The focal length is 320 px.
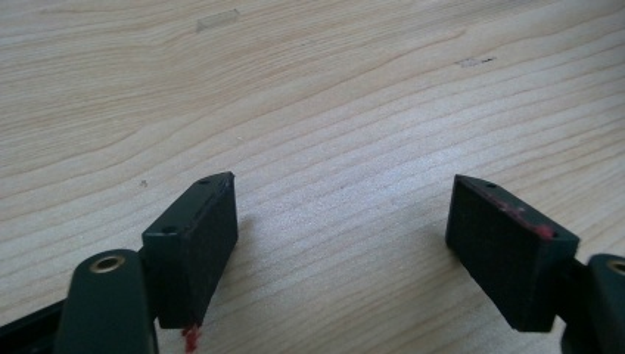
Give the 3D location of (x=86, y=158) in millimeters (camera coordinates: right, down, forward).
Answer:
(-87, -7, 122)

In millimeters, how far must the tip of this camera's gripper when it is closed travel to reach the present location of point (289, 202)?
18

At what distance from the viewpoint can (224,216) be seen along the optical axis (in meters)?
0.083

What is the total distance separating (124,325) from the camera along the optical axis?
4.8cm

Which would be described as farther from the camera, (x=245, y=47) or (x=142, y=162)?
(x=245, y=47)

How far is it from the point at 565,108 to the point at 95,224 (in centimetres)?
19.0

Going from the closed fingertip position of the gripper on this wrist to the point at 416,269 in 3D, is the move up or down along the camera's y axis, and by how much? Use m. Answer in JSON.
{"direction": "down", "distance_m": 0.022}

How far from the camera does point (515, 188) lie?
0.117 m

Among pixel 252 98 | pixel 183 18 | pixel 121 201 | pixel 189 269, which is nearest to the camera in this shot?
pixel 189 269

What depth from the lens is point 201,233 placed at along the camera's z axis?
0.226 ft

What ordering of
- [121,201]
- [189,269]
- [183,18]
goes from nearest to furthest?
[189,269], [121,201], [183,18]

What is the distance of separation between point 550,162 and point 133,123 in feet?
0.544

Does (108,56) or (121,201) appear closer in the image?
(121,201)

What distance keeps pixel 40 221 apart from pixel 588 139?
20.8 cm

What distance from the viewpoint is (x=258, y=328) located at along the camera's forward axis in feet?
0.310

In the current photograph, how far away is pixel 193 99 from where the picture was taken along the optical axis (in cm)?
13.7

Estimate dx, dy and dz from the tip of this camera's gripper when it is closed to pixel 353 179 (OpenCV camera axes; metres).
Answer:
(0.005, -0.007, 0.005)

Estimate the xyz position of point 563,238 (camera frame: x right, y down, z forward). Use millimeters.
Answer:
(49, 12, 62)

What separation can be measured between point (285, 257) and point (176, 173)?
0.052 meters

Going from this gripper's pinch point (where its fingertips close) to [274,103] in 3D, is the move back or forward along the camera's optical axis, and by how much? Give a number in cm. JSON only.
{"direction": "forward", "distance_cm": 2.2}

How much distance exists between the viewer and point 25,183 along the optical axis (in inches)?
4.60

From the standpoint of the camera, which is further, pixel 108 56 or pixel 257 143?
pixel 108 56

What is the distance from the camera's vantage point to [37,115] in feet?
0.432

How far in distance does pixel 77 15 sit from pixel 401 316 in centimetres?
20.5

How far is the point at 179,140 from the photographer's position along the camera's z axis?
0.126 m

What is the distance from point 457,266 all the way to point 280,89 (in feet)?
0.321

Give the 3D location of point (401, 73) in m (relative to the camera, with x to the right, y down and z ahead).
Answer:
(0.040, -0.047, 0.145)
